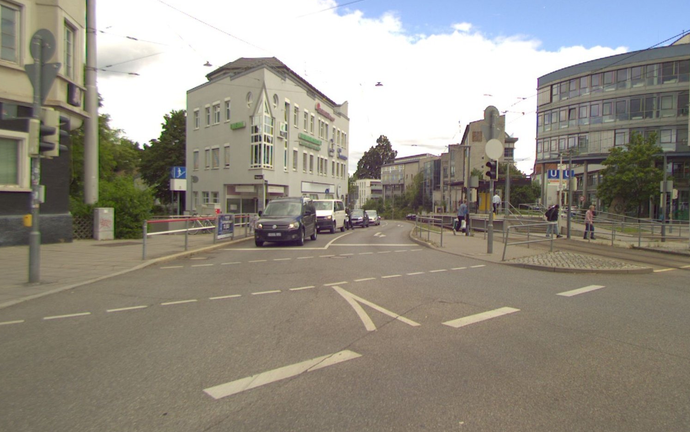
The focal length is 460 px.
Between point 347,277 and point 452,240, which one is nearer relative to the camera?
point 347,277

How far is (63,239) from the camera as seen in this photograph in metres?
16.4

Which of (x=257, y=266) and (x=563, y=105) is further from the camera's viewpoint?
(x=563, y=105)

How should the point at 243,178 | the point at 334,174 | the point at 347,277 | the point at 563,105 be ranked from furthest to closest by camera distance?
the point at 563,105
the point at 334,174
the point at 243,178
the point at 347,277

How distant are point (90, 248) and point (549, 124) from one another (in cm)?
5866

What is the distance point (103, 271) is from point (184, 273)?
65.4 inches

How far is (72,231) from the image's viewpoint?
57.3ft

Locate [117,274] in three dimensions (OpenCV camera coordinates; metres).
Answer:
(-4.54, 1.12, 9.52)

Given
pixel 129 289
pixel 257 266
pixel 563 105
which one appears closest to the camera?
pixel 129 289

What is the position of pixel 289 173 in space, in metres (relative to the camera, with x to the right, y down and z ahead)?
(-4.11, -3.05, 34.64)

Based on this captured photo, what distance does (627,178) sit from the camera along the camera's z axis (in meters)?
42.5

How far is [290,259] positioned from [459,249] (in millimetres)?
5434

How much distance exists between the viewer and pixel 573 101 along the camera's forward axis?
177 feet

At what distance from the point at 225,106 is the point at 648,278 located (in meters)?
31.0

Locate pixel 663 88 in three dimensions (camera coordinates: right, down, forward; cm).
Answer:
(3368, -1296, 4605)

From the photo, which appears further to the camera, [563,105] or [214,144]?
[563,105]

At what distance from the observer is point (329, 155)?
4464cm

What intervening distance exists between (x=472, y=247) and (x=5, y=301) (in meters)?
11.9

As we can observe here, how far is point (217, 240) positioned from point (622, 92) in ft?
161

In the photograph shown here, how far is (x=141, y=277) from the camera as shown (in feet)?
30.5

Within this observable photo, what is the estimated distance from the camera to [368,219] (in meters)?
40.3

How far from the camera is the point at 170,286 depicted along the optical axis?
8321 mm

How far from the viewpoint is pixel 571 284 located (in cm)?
827
